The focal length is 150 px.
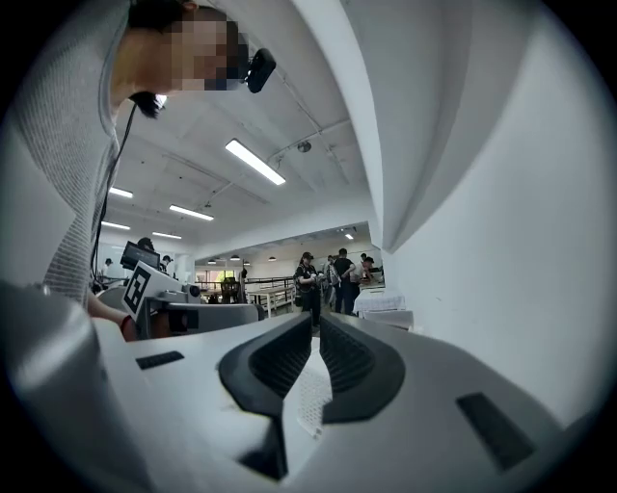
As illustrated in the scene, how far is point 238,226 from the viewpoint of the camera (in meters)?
4.32

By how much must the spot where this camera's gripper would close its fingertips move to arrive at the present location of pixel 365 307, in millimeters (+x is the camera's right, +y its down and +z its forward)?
(714, 776, 1643)

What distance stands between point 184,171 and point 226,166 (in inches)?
36.87

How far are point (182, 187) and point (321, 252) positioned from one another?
4440mm

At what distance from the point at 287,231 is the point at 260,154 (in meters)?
1.93

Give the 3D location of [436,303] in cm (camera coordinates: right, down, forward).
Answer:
(57.0, 27.3, 51.8)

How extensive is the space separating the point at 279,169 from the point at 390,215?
8.096 feet

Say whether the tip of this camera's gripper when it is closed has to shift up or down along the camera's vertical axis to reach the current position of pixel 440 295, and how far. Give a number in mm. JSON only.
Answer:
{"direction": "down", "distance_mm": 159}

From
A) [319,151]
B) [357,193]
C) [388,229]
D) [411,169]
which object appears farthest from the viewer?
[357,193]

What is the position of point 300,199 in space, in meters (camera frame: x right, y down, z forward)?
(-0.292, -1.140, 3.612)

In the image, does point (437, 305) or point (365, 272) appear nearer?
point (437, 305)

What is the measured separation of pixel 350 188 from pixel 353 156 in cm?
90.1

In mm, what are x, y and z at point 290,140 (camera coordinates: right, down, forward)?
(-325, -1609, 1948)

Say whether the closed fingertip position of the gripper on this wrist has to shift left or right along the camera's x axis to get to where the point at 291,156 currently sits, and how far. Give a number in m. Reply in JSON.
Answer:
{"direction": "left", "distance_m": 0.343}

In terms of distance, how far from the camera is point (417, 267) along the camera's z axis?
812 millimetres

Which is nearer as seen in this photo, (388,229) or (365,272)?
(388,229)

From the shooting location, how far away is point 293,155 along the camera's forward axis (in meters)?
2.27

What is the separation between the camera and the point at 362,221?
116.57 inches

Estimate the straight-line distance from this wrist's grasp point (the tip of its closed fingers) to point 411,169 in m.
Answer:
0.57

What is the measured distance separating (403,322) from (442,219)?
0.35m

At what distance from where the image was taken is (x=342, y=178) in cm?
305.9

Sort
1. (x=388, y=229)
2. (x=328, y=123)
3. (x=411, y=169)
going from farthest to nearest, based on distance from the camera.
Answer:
(x=328, y=123), (x=388, y=229), (x=411, y=169)

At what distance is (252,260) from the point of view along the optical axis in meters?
5.30

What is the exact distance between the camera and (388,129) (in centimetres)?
27.1

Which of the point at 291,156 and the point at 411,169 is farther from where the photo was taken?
the point at 291,156

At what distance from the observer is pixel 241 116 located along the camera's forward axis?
1410 mm

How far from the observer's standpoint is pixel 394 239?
1.72m
